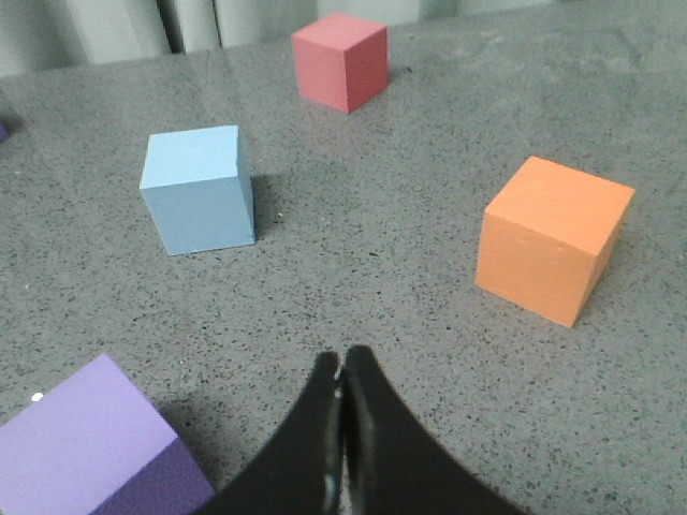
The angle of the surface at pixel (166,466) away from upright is 0°.
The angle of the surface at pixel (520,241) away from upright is 1°.
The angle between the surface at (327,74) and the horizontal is 90°.
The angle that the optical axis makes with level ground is 46°.
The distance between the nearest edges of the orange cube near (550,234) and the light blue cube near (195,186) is 15 cm.
